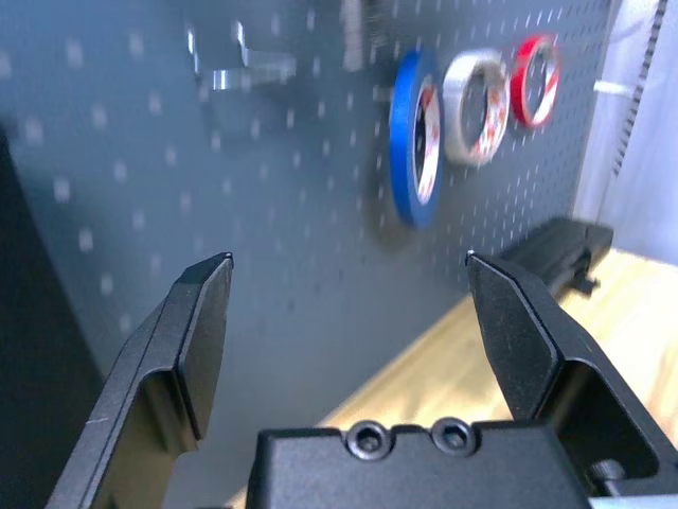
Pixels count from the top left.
<question>depth from camera for the spot at [209, 357]
Report lengths in centimeters.</question>
<answer>~9cm</answer>
<question>How much distance separates the camera from the spot at [126, 484] in centimeters?</question>
<answer>~6cm</answer>
<question>Which sits closer to the camera, the spot at [110, 211] or the spot at [124, 459], in this frame?</question>
<answer>the spot at [124, 459]</answer>
<question>Please report the distance between the lens and the spot at [96, 434]. Report lengths in centimeters.</question>
<answer>~6cm</answer>
<question>At what distance from the camera does the spot at [475, 443] appear in centimeters?</question>
<answer>~6cm</answer>
